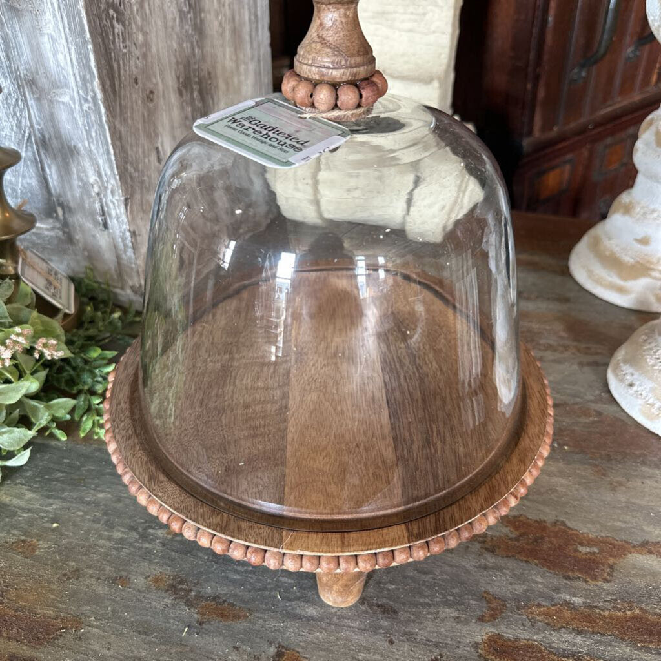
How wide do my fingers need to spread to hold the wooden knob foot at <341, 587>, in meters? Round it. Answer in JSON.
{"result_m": 0.03}
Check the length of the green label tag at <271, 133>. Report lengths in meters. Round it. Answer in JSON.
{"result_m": 0.09}
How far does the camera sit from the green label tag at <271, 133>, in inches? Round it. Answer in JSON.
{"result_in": 25}
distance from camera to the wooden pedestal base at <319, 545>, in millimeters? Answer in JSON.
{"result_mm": 603}
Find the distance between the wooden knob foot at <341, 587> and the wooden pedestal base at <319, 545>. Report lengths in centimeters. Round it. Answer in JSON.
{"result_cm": 9}
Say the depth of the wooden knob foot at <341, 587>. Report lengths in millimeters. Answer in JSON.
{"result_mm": 683}
